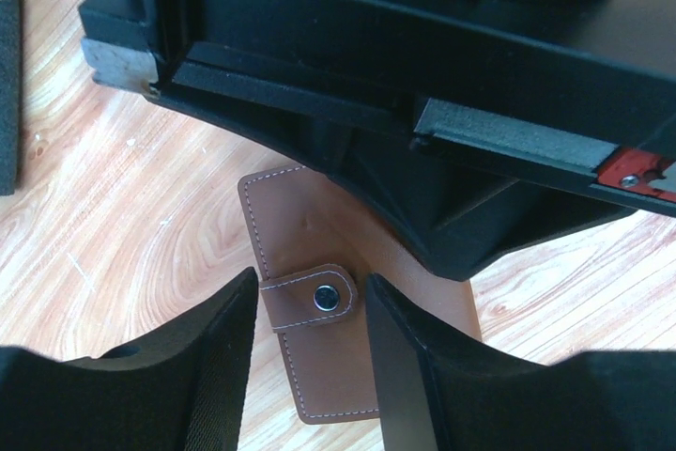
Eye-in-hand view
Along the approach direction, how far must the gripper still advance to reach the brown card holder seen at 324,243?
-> 1.3 cm
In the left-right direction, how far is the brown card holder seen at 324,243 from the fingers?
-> Right by 0.5 cm
